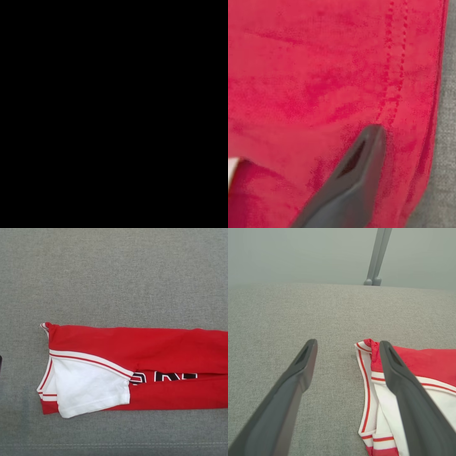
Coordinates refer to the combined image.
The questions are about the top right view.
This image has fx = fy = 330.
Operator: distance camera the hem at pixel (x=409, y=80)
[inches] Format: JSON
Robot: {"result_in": 4.4}
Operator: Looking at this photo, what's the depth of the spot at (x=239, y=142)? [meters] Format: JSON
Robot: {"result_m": 0.124}
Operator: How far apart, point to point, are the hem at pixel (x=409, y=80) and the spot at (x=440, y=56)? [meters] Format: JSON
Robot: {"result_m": 0.014}
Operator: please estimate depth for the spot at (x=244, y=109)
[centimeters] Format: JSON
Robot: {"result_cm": 13.0}
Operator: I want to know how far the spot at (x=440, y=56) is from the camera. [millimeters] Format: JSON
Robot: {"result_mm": 110}
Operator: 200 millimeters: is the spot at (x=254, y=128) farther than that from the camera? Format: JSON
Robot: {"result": false}
